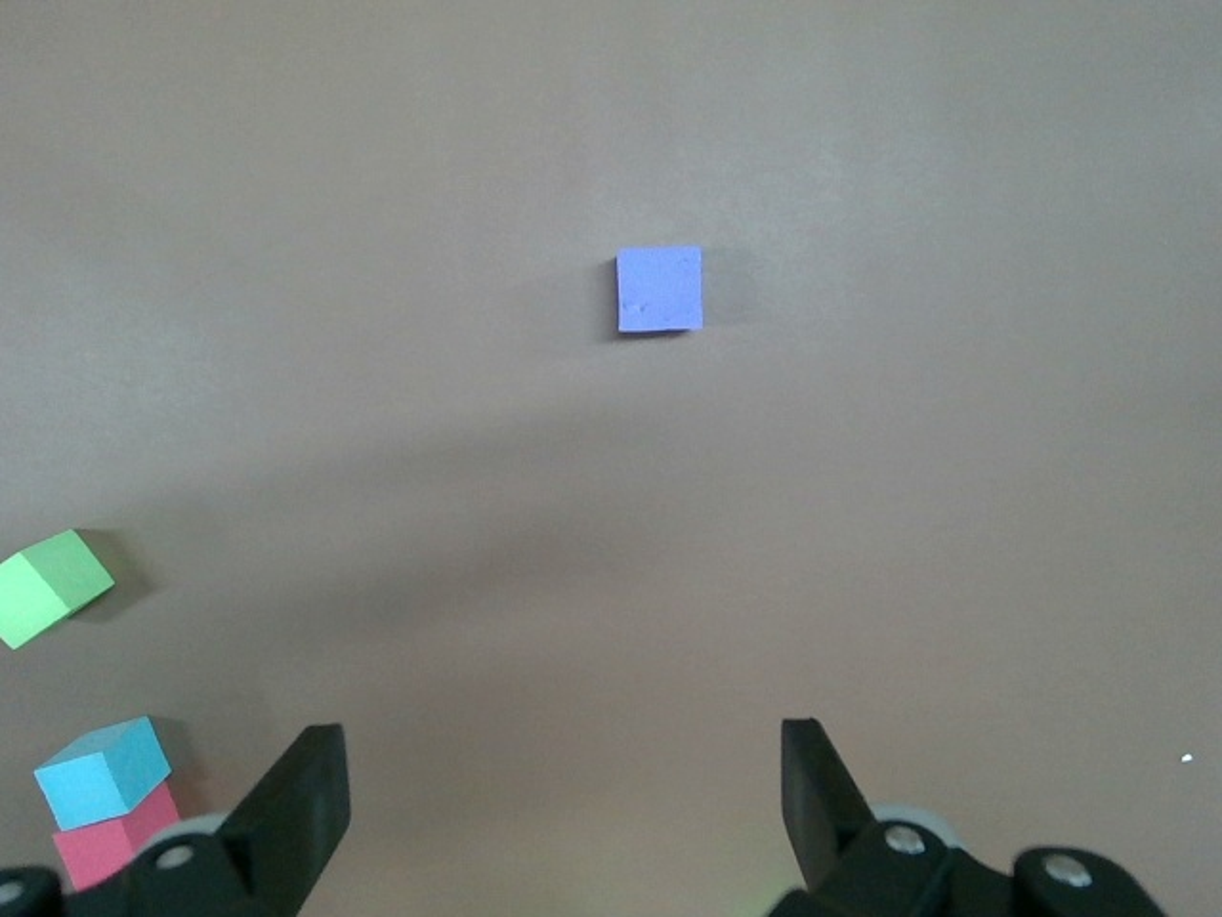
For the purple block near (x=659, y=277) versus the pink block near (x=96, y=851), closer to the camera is the purple block.
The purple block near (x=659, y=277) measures 5.7 centimetres across.
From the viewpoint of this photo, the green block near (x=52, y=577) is 58.0 centimetres away.
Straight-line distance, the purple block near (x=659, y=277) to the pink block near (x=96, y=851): 66.5 centimetres.
